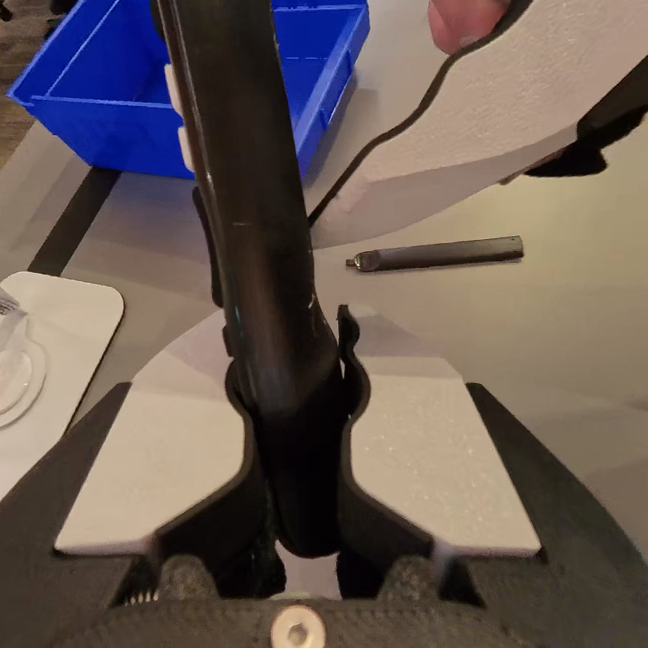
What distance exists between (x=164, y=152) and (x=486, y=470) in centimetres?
43.2

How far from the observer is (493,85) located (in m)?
0.09

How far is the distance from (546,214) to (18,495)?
0.38 metres

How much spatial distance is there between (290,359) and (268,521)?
3.5cm

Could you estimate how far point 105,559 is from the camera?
0.06 meters

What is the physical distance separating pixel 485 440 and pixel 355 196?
0.05 metres

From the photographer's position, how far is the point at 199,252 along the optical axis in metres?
0.41

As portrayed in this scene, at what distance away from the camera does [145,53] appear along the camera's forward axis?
1.806 feet

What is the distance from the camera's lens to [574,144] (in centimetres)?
9.6

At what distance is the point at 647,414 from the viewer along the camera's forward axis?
0.28 metres

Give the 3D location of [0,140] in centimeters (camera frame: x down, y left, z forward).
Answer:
(-84.0, 149.2, 195.4)

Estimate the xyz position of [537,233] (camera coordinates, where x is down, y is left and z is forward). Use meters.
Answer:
(-0.069, -0.165, 0.351)

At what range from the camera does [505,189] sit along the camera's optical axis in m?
0.38

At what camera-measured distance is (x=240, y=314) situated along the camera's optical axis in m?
0.08

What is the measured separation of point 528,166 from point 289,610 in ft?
0.28

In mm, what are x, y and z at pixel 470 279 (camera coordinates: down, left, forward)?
(-33, -112, 345)

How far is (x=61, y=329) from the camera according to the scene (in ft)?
1.31

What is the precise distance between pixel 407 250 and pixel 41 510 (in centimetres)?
32.9
